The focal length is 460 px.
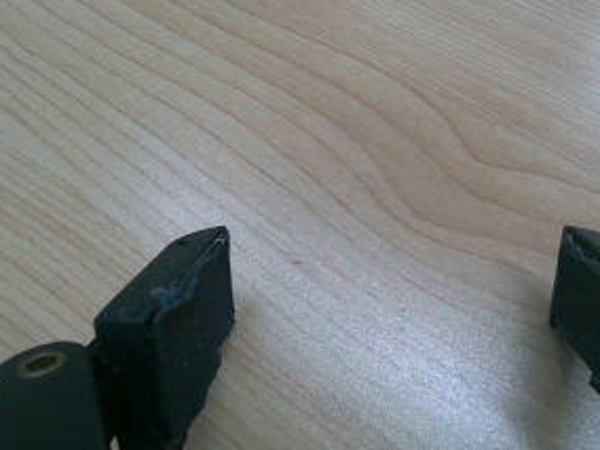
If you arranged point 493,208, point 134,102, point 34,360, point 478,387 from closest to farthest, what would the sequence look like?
point 34,360 → point 478,387 → point 493,208 → point 134,102

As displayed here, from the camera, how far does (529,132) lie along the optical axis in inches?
5.06

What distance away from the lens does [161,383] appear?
2.61 inches

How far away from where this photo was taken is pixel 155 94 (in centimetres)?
14.5

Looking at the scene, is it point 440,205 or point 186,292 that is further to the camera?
point 440,205

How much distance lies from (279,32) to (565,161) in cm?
9.9

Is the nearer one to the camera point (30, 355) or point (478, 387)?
point (30, 355)

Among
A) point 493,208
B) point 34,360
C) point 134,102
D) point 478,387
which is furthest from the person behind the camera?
point 134,102

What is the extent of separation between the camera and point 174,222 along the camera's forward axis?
12.3 cm

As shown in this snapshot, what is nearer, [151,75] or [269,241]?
[269,241]

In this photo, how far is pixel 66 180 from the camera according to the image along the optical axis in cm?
13.2

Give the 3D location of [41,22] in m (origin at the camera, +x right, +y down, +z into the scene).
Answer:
(-0.086, -0.068, 0.165)

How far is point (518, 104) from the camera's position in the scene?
0.13 metres

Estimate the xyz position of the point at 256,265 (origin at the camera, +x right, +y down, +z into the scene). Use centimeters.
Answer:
(-1.0, 1.0, 11.6)

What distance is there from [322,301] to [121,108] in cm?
8.5

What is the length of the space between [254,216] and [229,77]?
5.1 centimetres

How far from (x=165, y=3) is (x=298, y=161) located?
0.08 metres

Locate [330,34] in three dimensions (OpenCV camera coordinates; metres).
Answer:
(0.011, -0.063, 0.153)

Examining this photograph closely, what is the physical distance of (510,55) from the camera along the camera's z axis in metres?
0.14

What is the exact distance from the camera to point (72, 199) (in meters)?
0.13

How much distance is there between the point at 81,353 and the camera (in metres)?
0.07

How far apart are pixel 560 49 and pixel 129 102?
13.8cm

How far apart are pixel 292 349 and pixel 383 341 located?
0.02m
